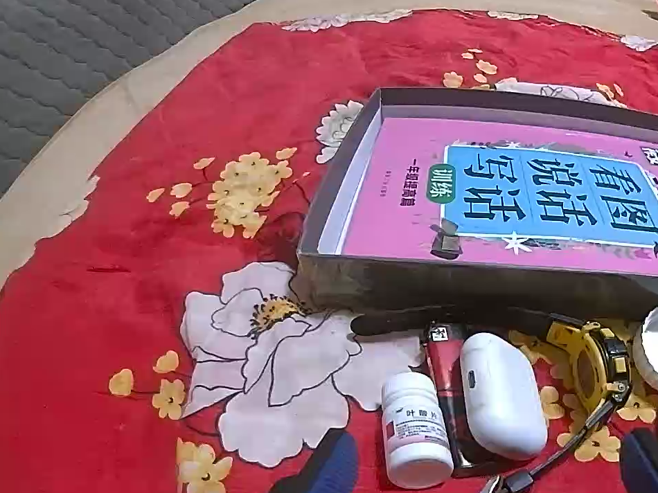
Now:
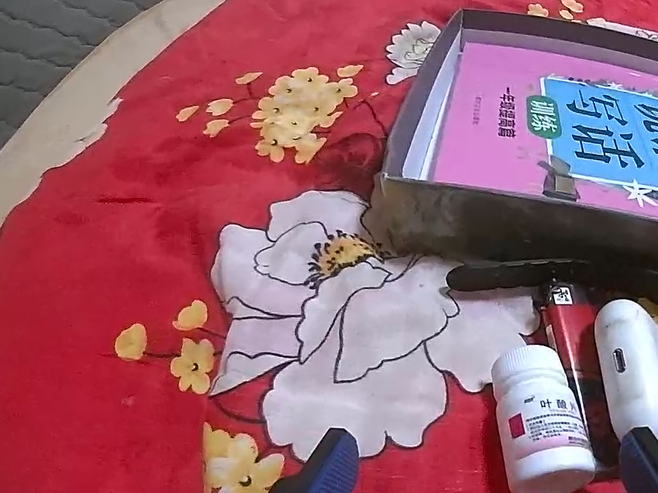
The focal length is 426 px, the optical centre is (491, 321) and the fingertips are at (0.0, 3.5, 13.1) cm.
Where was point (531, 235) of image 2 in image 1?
[420, 288]
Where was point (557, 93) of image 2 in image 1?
[457, 159]
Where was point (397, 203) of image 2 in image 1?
[312, 272]
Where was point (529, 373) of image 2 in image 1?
[403, 392]
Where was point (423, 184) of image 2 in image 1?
[328, 257]
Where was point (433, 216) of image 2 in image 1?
[340, 280]
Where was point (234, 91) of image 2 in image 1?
[192, 175]
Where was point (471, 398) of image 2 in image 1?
[368, 415]
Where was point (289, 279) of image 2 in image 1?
[236, 332]
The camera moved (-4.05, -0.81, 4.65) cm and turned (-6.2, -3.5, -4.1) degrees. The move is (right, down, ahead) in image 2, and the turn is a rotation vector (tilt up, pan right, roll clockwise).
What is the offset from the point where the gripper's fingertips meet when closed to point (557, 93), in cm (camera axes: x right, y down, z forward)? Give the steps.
Same point in image 1: (457, 159)
Lens distortion: too large to triangulate
Estimated depth ≈ 24.9 cm
Right of the camera ≈ 4.3 cm
Down from the camera ≈ -15.0 cm
From the fingertips = (right, down, depth) − fingertips = (4.3, -15.0, 24.9) − (0.0, 3.5, 13.1) = (4.3, -18.5, 11.8) cm
If I closed now, would that point be between the fingertips? no
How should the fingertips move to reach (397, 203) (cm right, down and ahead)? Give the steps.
Same point in image 1: (312, 272)
Lens distortion: too large to triangulate
Estimated depth ≈ 15.5 cm
Right of the camera ≈ -3.6 cm
Down from the camera ≈ -4.5 cm
From the fingertips = (right, down, depth) − fingertips = (-3.6, -4.5, 15.5) − (0.0, 3.5, 13.1) = (-3.6, -8.0, 2.4) cm
If I closed now, would that point be between the fingertips? no
